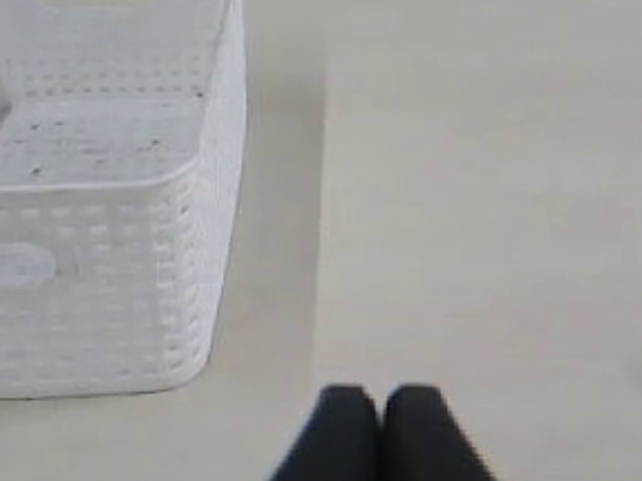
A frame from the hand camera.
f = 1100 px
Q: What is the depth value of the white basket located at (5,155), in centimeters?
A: 50.2
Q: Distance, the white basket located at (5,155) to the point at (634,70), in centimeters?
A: 30.1
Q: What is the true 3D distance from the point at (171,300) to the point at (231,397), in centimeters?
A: 4.1
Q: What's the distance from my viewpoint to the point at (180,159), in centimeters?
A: 49.1
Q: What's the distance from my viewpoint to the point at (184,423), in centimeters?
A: 36.6
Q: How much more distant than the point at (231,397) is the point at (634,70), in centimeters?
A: 16.2
